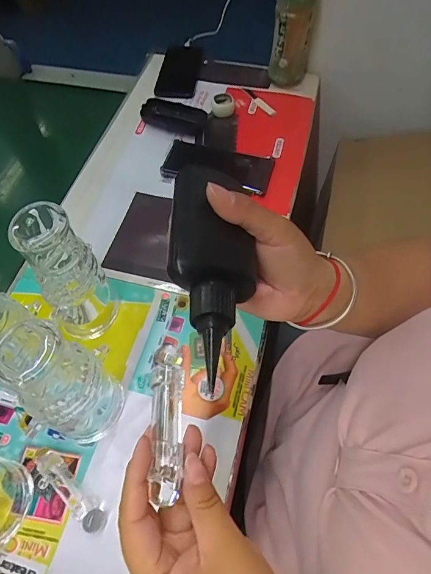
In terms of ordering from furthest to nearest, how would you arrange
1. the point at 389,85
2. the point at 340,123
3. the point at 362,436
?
the point at 340,123 → the point at 389,85 → the point at 362,436

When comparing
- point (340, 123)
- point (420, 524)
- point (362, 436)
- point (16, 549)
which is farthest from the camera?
point (340, 123)

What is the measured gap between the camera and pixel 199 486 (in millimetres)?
234

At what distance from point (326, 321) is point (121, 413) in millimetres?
250

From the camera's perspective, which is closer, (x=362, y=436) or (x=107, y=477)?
(x=362, y=436)

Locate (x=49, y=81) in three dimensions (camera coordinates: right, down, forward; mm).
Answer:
(-373, -463, 857)

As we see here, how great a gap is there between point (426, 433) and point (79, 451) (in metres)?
0.33

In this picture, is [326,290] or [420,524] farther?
[326,290]

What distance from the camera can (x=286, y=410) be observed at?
1.807 feet

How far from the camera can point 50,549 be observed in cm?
36.7

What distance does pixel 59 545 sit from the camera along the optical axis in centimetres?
36.9

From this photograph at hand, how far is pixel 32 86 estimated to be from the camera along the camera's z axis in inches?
32.88

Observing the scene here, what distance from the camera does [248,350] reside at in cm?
46.2

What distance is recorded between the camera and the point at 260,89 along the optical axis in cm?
69.0

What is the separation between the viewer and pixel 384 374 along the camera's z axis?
0.957 feet

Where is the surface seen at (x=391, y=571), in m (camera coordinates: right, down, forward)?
(0.098, 0.159, 0.225)

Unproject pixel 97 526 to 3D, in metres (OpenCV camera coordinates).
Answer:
(-0.111, 0.224, 0.367)

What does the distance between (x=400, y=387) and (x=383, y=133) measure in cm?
76.7

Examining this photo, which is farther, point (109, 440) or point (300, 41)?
point (300, 41)

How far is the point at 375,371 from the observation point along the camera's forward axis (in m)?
0.30

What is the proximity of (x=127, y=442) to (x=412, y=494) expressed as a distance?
0.931ft

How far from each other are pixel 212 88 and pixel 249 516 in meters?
0.68

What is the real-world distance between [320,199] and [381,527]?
0.78 meters
